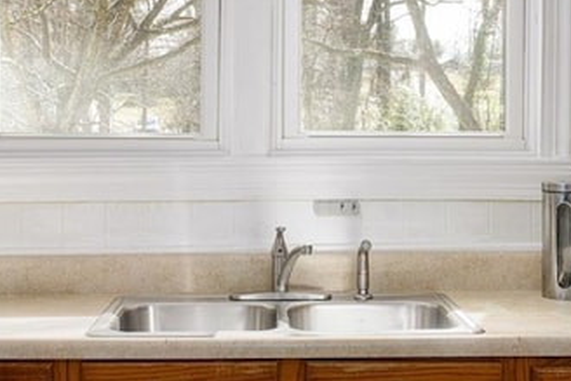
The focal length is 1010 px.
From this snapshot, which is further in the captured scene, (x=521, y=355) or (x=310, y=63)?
(x=310, y=63)

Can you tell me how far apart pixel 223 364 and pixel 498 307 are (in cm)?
78

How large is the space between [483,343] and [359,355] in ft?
0.89

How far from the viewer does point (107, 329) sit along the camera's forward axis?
2318 mm

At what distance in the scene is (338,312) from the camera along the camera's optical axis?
2.70 metres

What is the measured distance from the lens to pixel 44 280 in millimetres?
2781

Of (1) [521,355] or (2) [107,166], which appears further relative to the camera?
(2) [107,166]

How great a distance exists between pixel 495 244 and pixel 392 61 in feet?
1.94

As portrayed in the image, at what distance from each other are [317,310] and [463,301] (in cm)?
38

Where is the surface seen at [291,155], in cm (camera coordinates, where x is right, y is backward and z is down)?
(2, -285, -10)

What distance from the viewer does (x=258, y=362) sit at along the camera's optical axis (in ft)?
7.33

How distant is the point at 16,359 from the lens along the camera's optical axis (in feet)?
7.21

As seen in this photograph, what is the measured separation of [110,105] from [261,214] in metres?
0.54

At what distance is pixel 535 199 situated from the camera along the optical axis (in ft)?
9.33

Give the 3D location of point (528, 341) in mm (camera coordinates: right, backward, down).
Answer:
(529, -2247, 329)

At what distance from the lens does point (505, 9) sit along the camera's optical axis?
2894 millimetres

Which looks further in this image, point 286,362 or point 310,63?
point 310,63

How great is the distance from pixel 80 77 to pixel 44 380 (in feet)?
3.26

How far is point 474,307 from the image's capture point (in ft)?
8.53

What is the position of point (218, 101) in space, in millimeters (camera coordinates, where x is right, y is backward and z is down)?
(-191, -2852, -252)

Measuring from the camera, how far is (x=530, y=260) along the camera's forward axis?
284 cm
